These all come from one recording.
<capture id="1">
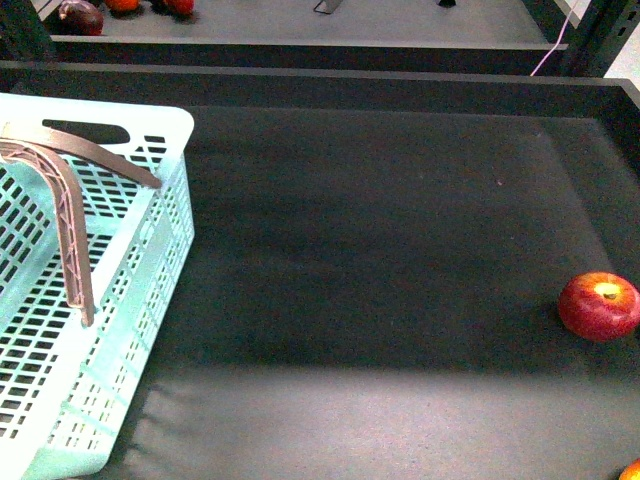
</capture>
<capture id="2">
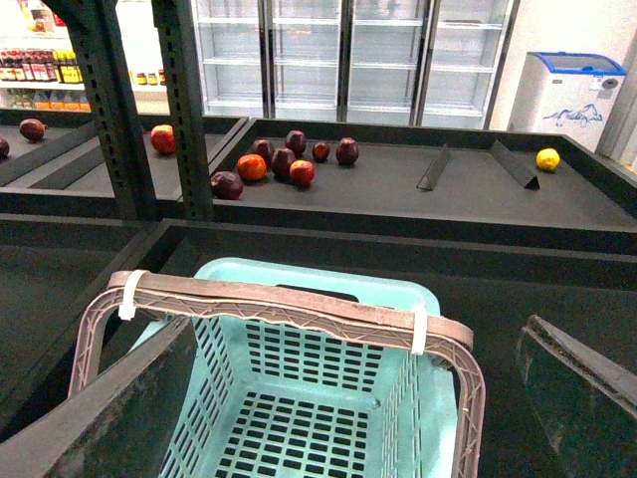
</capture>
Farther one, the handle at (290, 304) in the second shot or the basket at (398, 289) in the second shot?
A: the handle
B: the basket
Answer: B
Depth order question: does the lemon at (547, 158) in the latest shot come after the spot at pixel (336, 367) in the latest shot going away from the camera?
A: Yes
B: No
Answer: A
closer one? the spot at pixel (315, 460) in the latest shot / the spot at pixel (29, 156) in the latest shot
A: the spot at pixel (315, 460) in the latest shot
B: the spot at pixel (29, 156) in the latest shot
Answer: A
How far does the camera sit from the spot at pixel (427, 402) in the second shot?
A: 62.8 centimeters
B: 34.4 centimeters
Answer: B
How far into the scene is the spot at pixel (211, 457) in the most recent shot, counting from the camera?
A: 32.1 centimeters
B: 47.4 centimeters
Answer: B
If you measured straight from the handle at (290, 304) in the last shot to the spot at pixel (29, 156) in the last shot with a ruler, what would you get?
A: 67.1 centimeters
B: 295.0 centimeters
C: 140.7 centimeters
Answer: C
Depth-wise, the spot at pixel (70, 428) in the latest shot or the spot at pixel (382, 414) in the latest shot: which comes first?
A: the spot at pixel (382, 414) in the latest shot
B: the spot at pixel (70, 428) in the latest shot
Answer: B
